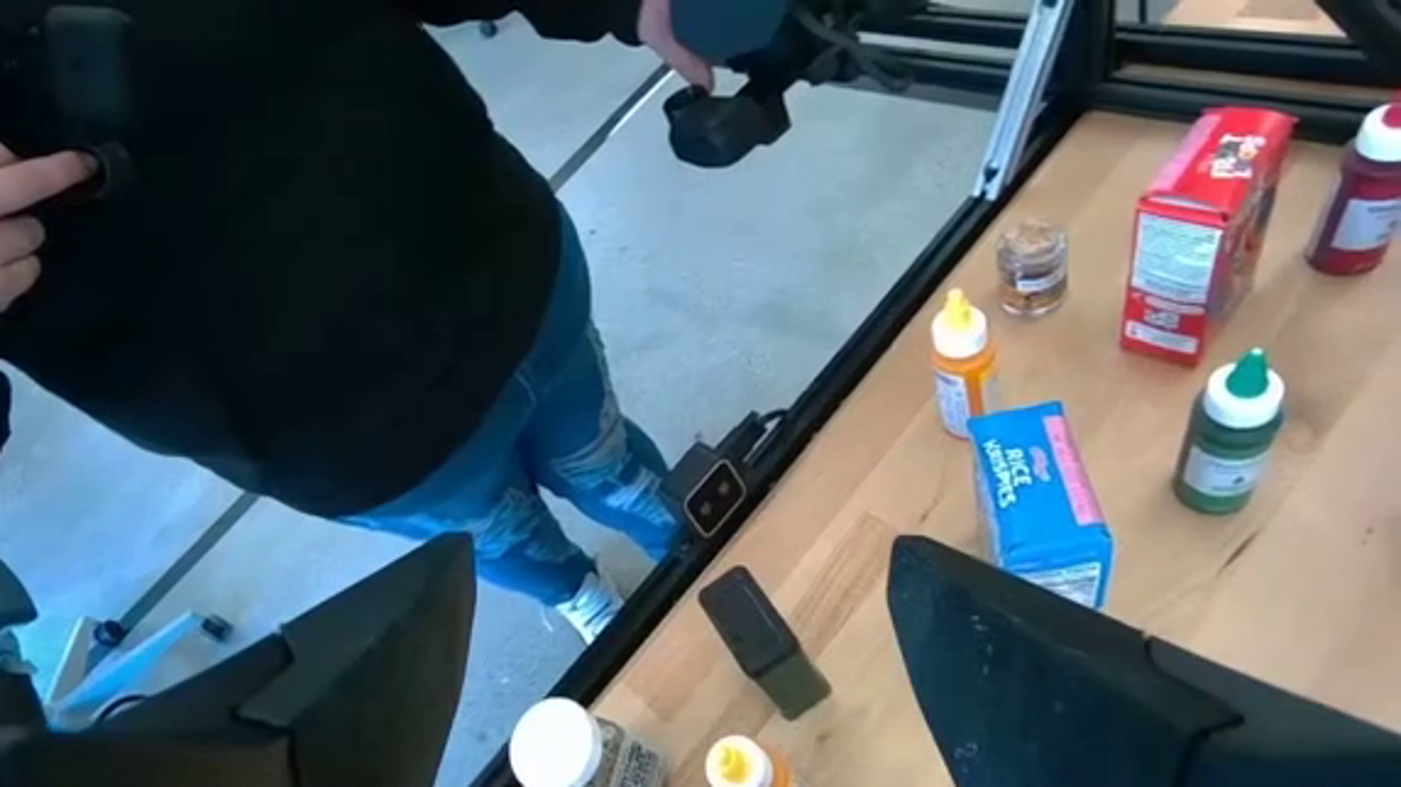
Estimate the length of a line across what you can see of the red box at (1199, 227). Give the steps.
Actual size ≈ 13.6 cm
Edges: (1162, 357), (1234, 108)
Size in the image = sqrt((1234 - 1162)^2 + (357 - 108)^2) = 259 px
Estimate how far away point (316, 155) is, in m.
0.485
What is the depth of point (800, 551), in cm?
50.7
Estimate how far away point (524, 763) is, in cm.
38.3
